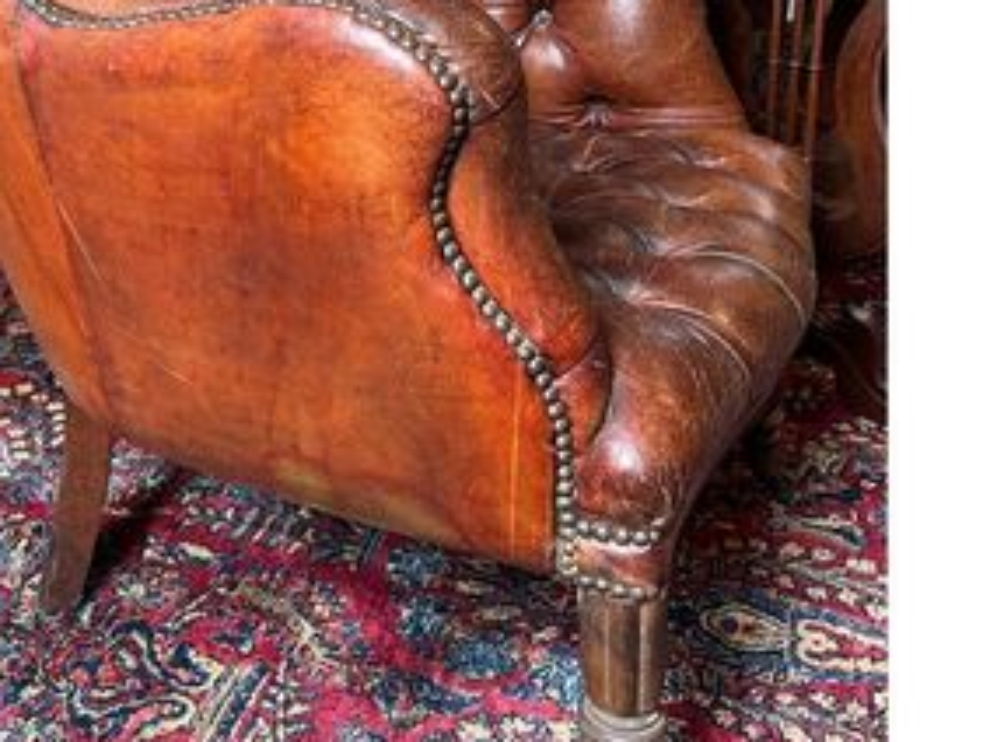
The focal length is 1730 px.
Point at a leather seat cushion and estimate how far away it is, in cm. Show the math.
Position in the image: (680, 292)
Endpoints: (673, 519), (680, 127)
Size in the image = sqrt((680 - 673)**2 + (519 - 127)**2) = 392 px
Physical size ~ 26.6 cm
Distance = focal length * physical size / size in the image = 1730 * 26.6 / 392 = 117.4 cm
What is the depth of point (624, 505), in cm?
104.1
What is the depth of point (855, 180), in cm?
164.1
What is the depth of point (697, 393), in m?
1.061
